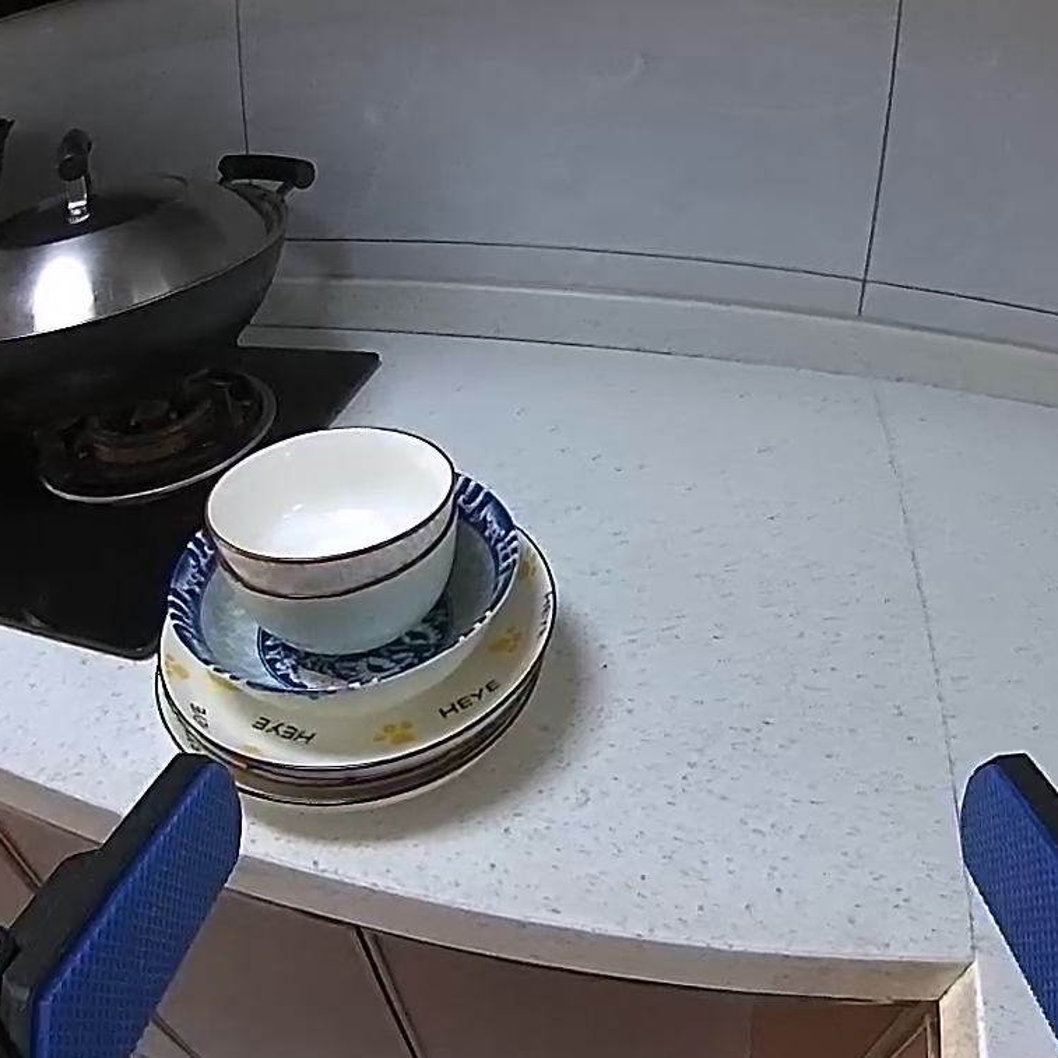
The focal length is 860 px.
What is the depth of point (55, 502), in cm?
57.6
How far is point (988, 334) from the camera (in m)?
0.756
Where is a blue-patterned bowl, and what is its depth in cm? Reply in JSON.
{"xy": [208, 619], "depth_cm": 39.2}
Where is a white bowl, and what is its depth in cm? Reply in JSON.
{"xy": [364, 619], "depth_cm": 37.0}
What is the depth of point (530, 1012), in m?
0.438
